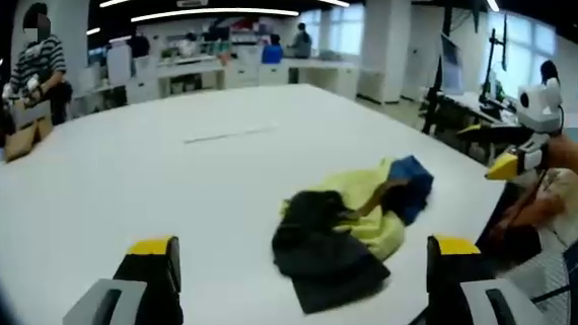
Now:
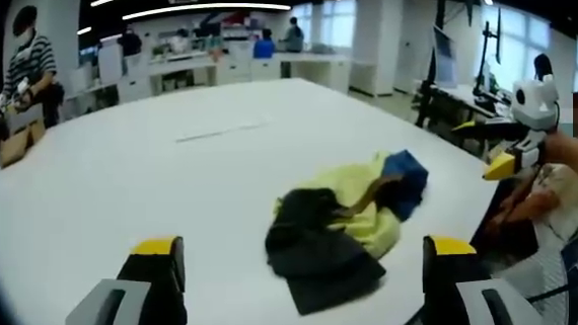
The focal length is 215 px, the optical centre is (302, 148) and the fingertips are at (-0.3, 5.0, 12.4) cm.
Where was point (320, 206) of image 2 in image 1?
[327, 208]
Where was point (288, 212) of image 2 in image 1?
[295, 213]
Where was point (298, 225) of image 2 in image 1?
[305, 226]
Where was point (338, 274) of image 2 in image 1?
[343, 275]
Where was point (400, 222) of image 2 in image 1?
[404, 225]
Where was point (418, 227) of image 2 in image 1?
[422, 230]
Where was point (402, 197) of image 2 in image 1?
[407, 202]
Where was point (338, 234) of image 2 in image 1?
[343, 236]
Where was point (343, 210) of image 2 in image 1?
[349, 212]
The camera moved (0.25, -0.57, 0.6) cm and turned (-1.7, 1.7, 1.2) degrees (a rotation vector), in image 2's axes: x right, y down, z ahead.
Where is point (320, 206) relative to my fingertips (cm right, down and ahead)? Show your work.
In image 1: (327, 208)
Lens distortion: small
Without the rotation = (327, 208) rotated by (1.7, -1.7, -1.2) degrees = (322, 201)
Disparity in y = 201 − 206 = -5 px, too small to triangulate
Estimated depth ≈ 28.9 cm
Right of the camera ≈ 2.6 cm
Down from the camera ≈ 7.9 cm
Offset = (right, down, depth) − fingertips = (2.6, 7.9, 28.9) − (-0.3, 5.0, 12.4) = (2.9, 2.9, 16.5) cm
Between the fingers? no
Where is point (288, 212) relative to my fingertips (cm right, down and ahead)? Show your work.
In image 1: (295, 213)
Lens distortion: small
Without the rotation = (295, 213) rotated by (1.7, -1.7, -1.2) degrees = (290, 206)
Disparity in y = 206 − 212 = -6 px, too small to triangulate
Estimated depth ≈ 28.9 cm
Right of the camera ≈ -1.9 cm
Down from the camera ≈ 8.8 cm
Offset = (right, down, depth) − fingertips = (-1.9, 8.8, 28.9) − (-0.3, 5.0, 12.4) = (-1.6, 3.8, 16.5) cm
Between the fingers? no
